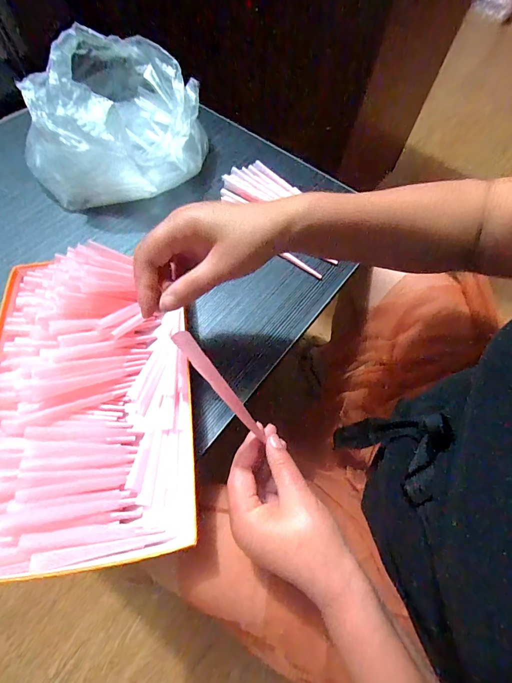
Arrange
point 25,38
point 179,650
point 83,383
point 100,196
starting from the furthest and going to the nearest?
1. point 179,650
2. point 25,38
3. point 100,196
4. point 83,383

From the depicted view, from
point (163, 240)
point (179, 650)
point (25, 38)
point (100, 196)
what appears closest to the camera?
point (163, 240)

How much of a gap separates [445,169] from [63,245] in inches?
68.77

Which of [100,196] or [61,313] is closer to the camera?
[61,313]

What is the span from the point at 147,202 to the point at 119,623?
797mm

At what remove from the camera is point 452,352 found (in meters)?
0.460

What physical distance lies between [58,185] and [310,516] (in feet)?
1.646

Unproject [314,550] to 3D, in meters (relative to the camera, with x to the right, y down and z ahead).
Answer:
(0.042, 0.151, 0.247)

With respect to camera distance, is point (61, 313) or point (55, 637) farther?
point (55, 637)

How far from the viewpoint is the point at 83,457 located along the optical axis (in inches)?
12.13

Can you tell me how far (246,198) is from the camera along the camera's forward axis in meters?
0.506

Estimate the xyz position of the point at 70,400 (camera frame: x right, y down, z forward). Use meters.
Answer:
(-0.177, 0.057, 0.326)

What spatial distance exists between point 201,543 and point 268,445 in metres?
0.116

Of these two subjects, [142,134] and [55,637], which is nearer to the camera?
[142,134]

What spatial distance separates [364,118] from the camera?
1.068 m

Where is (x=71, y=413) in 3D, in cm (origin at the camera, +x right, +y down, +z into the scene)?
(-17.7, 6.9, 32.7)

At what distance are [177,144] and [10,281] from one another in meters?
0.274

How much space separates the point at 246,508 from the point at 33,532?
17.0 cm

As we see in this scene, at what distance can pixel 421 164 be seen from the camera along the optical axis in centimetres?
154.5

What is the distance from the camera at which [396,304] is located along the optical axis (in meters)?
0.498

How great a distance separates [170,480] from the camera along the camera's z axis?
32.8cm

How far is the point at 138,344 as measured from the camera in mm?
383

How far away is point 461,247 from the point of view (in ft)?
1.036
